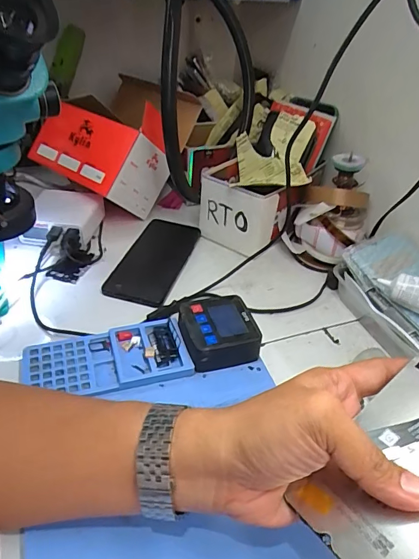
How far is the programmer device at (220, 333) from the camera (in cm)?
42.4
